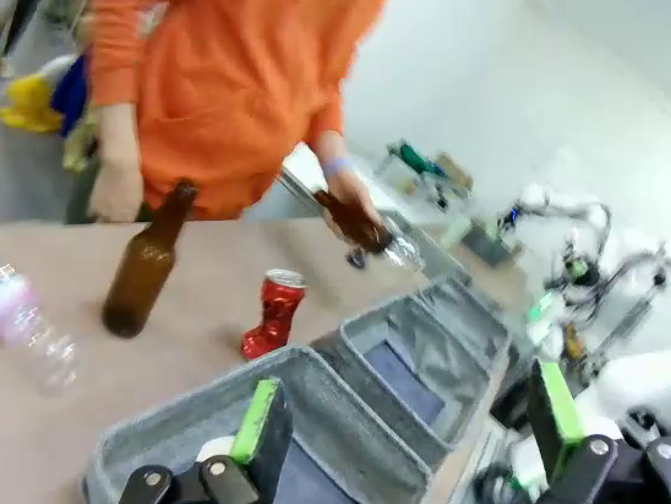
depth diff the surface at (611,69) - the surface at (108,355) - 7.7 feet
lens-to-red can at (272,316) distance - 1.7 feet
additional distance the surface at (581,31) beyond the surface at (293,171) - 4.9 feet
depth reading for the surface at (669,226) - 8.7 feet
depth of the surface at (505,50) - 10.4 feet
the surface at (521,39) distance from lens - 10.1 feet
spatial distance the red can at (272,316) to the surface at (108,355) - 0.6 feet
